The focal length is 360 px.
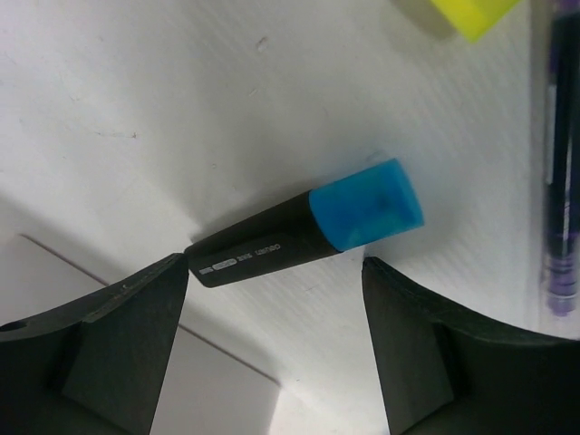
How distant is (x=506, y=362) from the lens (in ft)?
0.173

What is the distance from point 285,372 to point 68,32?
0.191m

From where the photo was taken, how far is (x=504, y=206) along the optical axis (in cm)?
11.8

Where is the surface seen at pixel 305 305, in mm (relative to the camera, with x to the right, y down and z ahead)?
(10, 40, 170)

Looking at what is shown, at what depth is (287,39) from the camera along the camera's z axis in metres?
0.108

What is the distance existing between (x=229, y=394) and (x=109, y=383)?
0.121m

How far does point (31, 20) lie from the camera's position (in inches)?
5.00

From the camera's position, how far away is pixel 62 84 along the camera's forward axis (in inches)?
5.45

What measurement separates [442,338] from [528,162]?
0.069m

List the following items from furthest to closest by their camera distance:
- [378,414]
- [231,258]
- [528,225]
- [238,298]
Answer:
[378,414]
[238,298]
[231,258]
[528,225]

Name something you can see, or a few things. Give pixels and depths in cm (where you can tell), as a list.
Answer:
- blue cap [367,207]: 11.5 cm
- yellow cap [471,10]
- dark pen [564,181]: 10.6 cm

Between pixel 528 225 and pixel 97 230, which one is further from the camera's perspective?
pixel 97 230

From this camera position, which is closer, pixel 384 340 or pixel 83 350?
pixel 83 350

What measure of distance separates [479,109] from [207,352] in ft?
0.591

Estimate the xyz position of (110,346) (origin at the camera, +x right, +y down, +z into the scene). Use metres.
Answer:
(-0.043, 0.030, 0.087)

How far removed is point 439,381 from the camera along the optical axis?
75mm

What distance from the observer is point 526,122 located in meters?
0.103

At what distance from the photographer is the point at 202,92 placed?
0.125 metres
